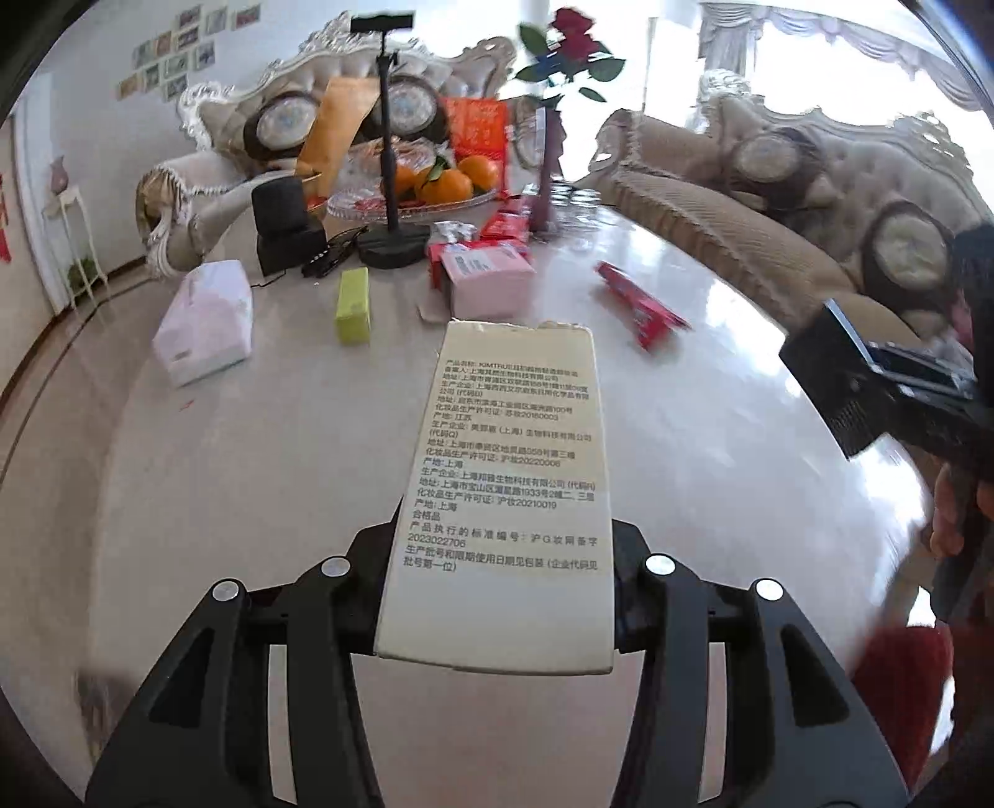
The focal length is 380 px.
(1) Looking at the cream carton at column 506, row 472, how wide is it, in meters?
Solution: 0.043 m
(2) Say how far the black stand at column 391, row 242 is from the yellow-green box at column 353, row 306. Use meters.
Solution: 0.177 m
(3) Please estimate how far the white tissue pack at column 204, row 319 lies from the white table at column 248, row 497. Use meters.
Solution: 0.175 m
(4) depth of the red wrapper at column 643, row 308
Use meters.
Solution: 0.332 m
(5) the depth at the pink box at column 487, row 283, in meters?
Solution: 0.319 m
